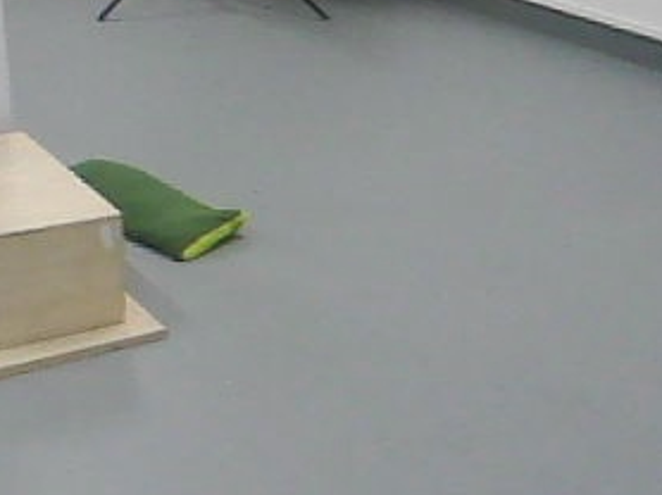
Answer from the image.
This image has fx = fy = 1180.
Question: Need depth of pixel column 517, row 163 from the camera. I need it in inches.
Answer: 119.7 in.

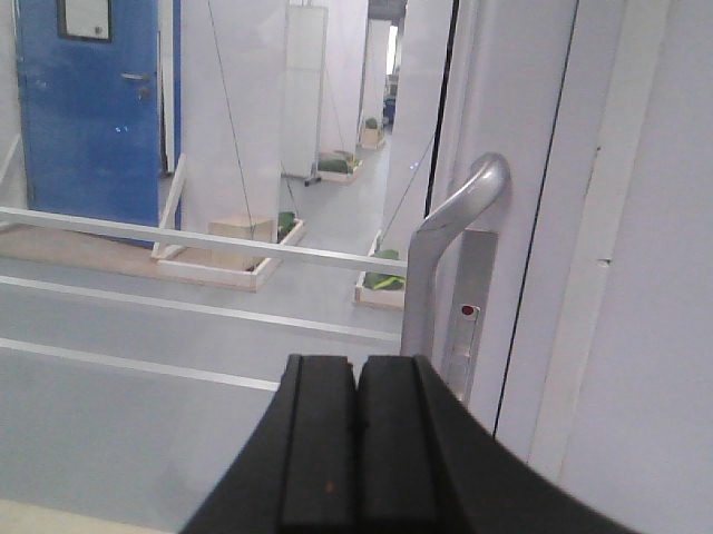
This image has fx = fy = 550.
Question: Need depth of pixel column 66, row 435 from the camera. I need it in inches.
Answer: 21.9 in.

